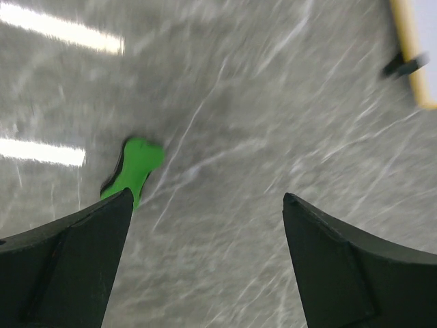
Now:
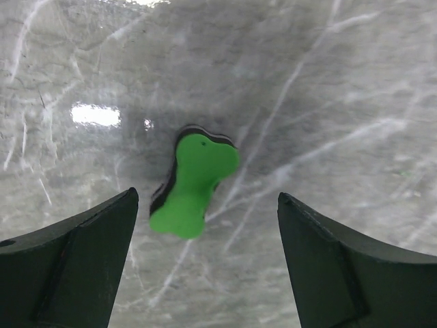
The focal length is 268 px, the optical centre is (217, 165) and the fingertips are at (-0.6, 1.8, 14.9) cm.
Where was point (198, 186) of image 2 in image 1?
[136, 178]
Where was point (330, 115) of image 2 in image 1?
[221, 135]
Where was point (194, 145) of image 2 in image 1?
[135, 148]
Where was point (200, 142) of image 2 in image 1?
[139, 147]
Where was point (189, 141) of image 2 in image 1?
[132, 145]
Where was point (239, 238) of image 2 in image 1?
[163, 220]
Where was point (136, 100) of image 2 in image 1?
[99, 117]
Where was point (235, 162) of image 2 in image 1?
[162, 162]
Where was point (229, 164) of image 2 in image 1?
[158, 163]
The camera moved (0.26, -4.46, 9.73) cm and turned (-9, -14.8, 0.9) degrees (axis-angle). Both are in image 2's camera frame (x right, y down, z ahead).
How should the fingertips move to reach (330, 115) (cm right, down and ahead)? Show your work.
Same point in image 1: (221, 135)
Lens distortion: small
With the camera's turn undone = (221, 135) rotated by (9, 14.8, -0.9) degrees = (293, 88)
Parallax in x = 293 - 330 = -37 px
Pixels from centre = 293 - 217 = 76 px
Depth = (focal length · move right - pixels from centre · move ahead) / parallax = (268 · 0.26 - 76 · 9.73) / (-37) = (69.68 - 739.48) / (-37) = -669.8 / (-37) = 18.1 cm
Right of the camera = (x - centre x) · depth / focal length = (330 - 217) · 18.1 / 268 = 7.6 cm
Down from the camera = (y - centre y) · depth / focal length = (115 - 165) · 18.1 / 268 = -3.4 cm
Offset = (right, down, depth) - fingertips = (7.6, -3.4, 18.1) - (-0.6, 1.8, 14.9) = (8.2, -5.2, 3.2) cm
Between the fingers? no
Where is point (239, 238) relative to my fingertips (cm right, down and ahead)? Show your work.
Same point in image 1: (163, 220)
Lens distortion: small
With the camera's turn undone = (163, 220) rotated by (9, 14.8, -0.9) degrees = (234, 177)
Parallax in y = 177 - 238 = -61 px
Pixels from centre = 177 - 165 = 12 px
Depth = (focal length · move down - pixels from centre · move ahead) / parallax = (268 · (-4.46) - 12 · 9.73) / (-61) = (-1195.28 - 116.76) / (-61) = -1312.04 / (-61) = 21.5 cm
Right of the camera = (x - centre x) · depth / focal length = (239 - 217) · 21.5 / 268 = 1.8 cm
Down from the camera = (y - centre y) · depth / focal length = (238 - 165) · 21.5 / 268 = 5.9 cm
Offset = (right, down, depth) - fingertips = (1.8, 5.9, 21.5) - (-0.6, 1.8, 14.9) = (2.4, 4.1, 6.6) cm
Between the fingers? no
